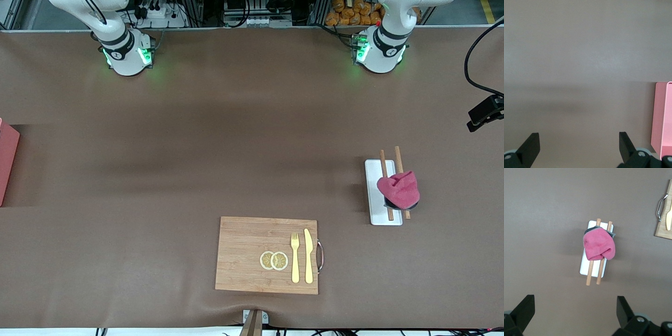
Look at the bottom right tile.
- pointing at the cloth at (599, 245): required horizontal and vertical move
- Right: 58 mm, up: 55 mm.
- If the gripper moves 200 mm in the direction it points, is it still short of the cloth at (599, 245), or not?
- Yes.
